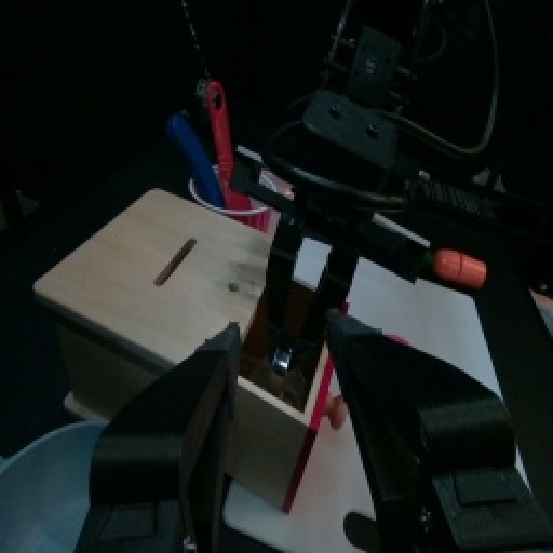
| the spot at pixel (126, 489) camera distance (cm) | 6.9 |
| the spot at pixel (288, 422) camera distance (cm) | 22.7 |
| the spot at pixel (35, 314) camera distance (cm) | 36.5 |
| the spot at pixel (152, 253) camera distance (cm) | 27.7 |
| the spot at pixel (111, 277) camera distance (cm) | 25.3 |
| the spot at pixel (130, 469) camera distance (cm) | 6.9 |
